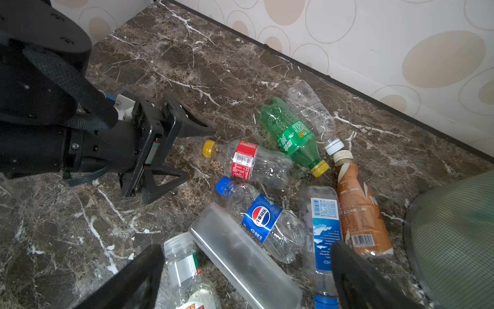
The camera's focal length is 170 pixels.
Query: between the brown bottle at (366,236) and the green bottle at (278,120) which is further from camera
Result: the green bottle
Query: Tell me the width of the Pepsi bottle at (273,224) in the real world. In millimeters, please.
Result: roughly 53 mm
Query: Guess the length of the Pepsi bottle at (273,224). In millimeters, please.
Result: roughly 153 mm
